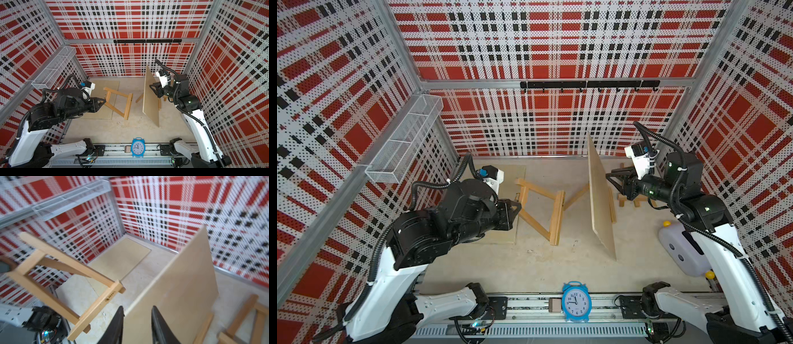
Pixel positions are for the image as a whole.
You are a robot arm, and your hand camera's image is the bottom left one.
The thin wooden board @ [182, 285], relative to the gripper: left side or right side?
right
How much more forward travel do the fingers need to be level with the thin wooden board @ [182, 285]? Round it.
5 inches
